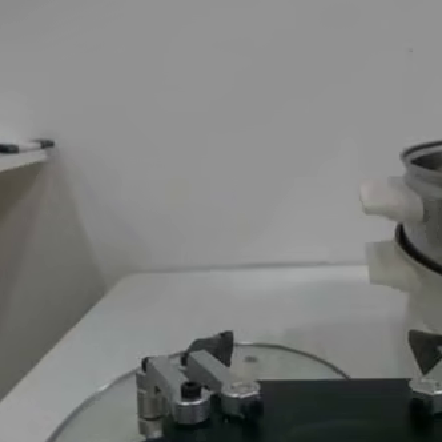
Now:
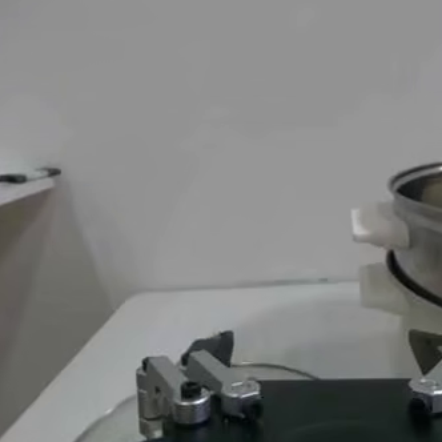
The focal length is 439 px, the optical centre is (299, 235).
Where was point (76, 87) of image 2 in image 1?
[72, 55]
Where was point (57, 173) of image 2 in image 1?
[50, 145]
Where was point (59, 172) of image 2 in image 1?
[52, 144]
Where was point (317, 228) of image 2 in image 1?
[318, 209]
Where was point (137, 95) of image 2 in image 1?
[136, 66]
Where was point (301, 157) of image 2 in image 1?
[304, 135]
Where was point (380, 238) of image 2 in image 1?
[392, 209]
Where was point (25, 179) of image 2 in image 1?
[17, 150]
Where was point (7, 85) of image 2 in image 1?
[0, 52]
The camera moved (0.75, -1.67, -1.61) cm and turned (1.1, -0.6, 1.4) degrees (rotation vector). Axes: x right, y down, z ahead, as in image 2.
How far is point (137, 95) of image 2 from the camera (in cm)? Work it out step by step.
In image 1: (136, 66)
Lens distortion: small
Without the rotation = (136, 66) rotated by (-1.1, 0.6, -1.4) degrees = (138, 80)
Disparity in y = 80 - 95 = -15 px
Pixels from centre = 80 - 235 = -155 px
Depth = (focal length * move down - pixels from centre * move ahead) / disparity = (439 * (-1.67) - (-155) * (-1.61)) / (-15) = (-733.13 - 249.55) / (-15) = -982.68 / (-15) = 65.5 cm
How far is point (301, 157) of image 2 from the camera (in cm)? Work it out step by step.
In image 1: (304, 135)
Lens distortion: small
Without the rotation = (304, 135) rotated by (-1.1, 0.6, -1.4) degrees = (306, 144)
Disparity in y = 144 - 157 = -13 px
Pixels from centre = 144 - 235 = -91 px
Depth = (focal length * move down - pixels from centre * move ahead) / disparity = (439 * (-1.67) - (-91) * (-1.61)) / (-13) = (-733.13 - 146.51) / (-13) = -879.64 / (-13) = 67.7 cm
